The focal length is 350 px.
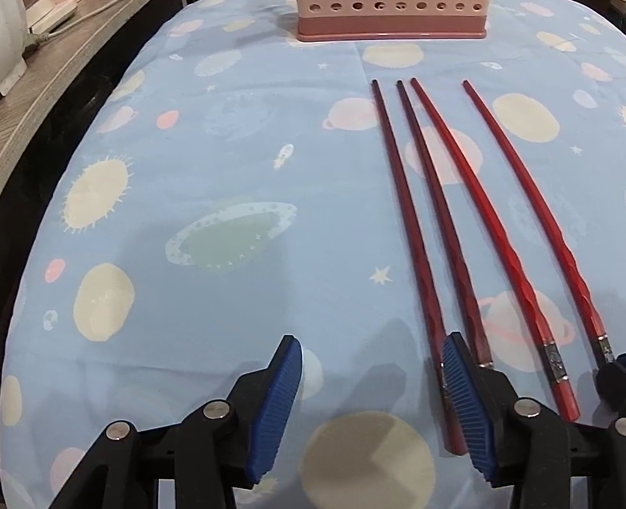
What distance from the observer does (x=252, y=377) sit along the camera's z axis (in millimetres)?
98

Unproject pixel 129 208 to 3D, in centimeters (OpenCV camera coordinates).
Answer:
(-12.1, -2.8, 20.7)

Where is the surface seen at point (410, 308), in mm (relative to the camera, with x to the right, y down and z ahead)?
(44, 25, 152)

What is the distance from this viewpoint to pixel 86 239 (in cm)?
20.1

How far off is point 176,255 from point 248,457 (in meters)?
0.14

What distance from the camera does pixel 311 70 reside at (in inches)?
9.96

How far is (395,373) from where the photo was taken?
0.14m

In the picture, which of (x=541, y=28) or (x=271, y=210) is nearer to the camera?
(x=271, y=210)

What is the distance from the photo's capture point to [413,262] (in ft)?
0.53

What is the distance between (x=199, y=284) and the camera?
17.3 cm

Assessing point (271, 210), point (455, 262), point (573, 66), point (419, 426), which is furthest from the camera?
point (573, 66)

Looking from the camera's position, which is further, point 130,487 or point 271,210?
point 271,210

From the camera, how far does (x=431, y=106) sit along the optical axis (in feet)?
0.69

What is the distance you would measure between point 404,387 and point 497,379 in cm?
5.7

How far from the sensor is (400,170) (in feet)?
0.62

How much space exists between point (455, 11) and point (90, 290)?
0.36 m

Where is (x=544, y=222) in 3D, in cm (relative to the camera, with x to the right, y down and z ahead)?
(12.5, -1.7, 16.1)

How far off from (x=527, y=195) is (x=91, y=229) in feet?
0.91

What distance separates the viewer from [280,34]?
11.69 inches

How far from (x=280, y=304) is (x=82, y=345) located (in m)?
0.12

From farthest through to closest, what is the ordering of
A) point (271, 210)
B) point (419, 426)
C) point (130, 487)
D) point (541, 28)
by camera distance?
1. point (541, 28)
2. point (271, 210)
3. point (419, 426)
4. point (130, 487)

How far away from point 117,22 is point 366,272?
1.238 feet

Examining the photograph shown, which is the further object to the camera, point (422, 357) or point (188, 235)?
point (188, 235)
